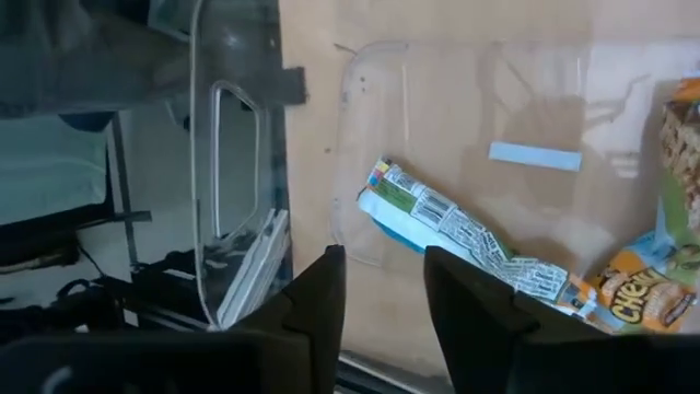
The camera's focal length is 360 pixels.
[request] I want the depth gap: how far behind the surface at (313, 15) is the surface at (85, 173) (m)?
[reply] 1.440 m
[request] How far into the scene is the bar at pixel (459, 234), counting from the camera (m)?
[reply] 0.202 m
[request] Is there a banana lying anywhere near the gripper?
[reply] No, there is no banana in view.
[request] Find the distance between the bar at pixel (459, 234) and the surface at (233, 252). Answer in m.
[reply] 0.175 m
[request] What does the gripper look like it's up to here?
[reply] It seems to be reaching toward wrapped snacks, perhaps to pick one up.
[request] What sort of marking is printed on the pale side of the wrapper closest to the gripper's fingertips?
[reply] Small dark text and a barcode-like panel
